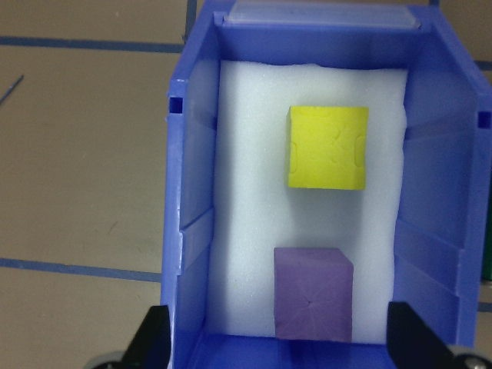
Query: If the goal is to get the yellow block seen at [328, 147] nearer the photo's vertical midline, should I tap its left or right side?
Result: Right.
Query: Does the yellow block seen at [328, 147] fall inside the right half of the frame?
Result: Yes.
